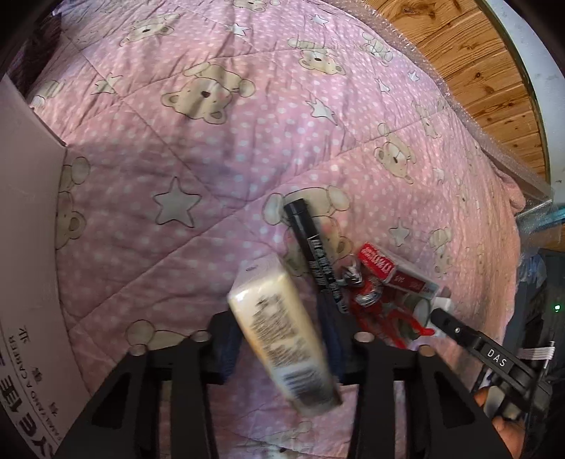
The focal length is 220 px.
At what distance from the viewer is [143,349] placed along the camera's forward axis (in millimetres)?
65

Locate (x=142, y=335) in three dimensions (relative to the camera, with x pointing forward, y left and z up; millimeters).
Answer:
(98, 81, -56)

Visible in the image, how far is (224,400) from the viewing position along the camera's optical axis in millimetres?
110

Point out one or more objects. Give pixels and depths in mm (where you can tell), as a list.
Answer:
- cream-coloured packet [283,332]: 81 mm
- cardboard container [28,219]
- pink quilt [212,141]: 121 mm
- black marker [314,247]: 130 mm

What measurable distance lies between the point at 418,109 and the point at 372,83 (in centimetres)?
9.4

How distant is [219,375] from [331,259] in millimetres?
103

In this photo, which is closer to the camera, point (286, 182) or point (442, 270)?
point (286, 182)

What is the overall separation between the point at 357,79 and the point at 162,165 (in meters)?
0.210

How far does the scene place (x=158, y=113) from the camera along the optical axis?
108 mm

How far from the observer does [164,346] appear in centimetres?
10.2

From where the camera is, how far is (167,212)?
0.109 metres

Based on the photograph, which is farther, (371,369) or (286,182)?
(286,182)

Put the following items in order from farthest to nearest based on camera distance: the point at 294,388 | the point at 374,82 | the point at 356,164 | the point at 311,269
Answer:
the point at 374,82 > the point at 356,164 > the point at 311,269 > the point at 294,388

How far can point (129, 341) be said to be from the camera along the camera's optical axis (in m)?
0.094

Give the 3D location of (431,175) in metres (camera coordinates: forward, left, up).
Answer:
(0.206, -0.178, 0.076)

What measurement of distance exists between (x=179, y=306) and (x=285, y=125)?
0.450 ft

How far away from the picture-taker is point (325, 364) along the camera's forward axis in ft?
0.270

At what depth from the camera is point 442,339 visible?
0.201 meters
